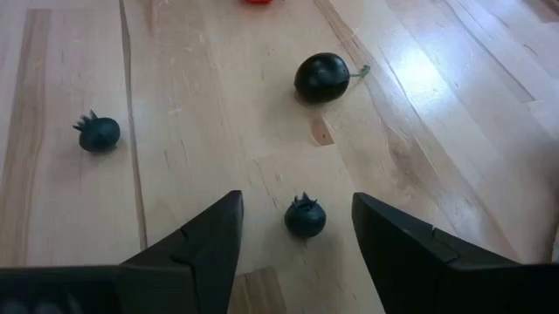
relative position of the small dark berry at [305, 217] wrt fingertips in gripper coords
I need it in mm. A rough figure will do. Travel 1 mm left, 3 mm down and 5 mm back.
